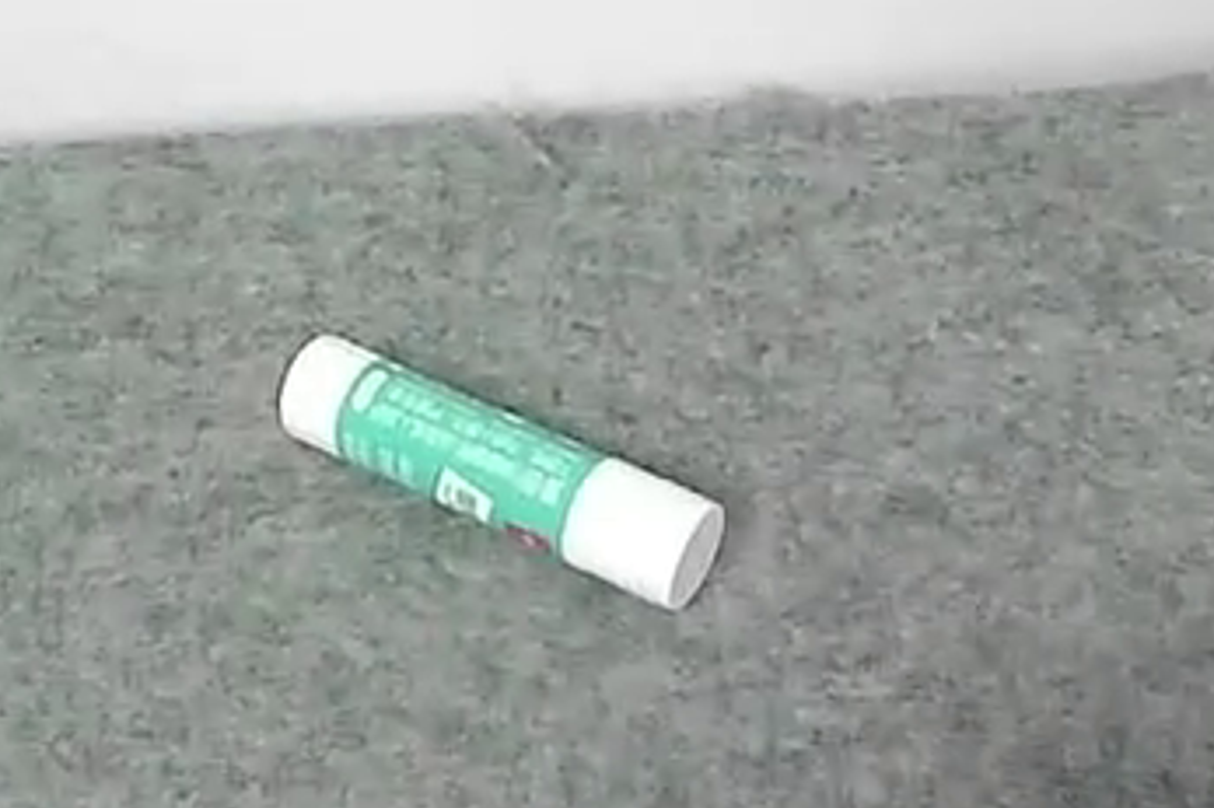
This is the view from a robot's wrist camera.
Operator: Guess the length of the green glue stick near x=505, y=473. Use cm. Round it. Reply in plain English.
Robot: The maximum extent of the green glue stick near x=505, y=473 is roughly 9 cm.
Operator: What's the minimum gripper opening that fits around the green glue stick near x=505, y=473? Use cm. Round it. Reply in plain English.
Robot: A grasp on the green glue stick near x=505, y=473 requires a jaw opening of about 2 cm.
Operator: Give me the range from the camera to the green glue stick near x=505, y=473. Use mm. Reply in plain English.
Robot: In camera coordinates, the green glue stick near x=505, y=473 has a depth of 279 mm.
